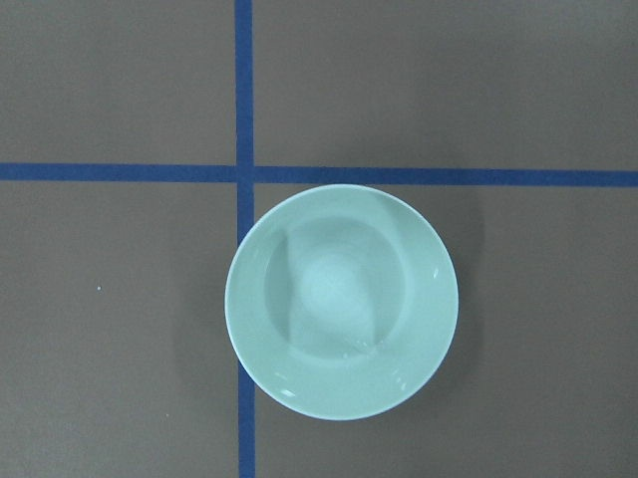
The estimated depth of the spot at pixel [117, 253] from the camera is 27cm.
The estimated depth of the spot at pixel [313, 232] from the camera is 27cm.
The estimated depth of the spot at pixel [298, 298] from the camera is 28cm.
The estimated depth of the spot at pixel [79, 415] from the camera is 28cm.
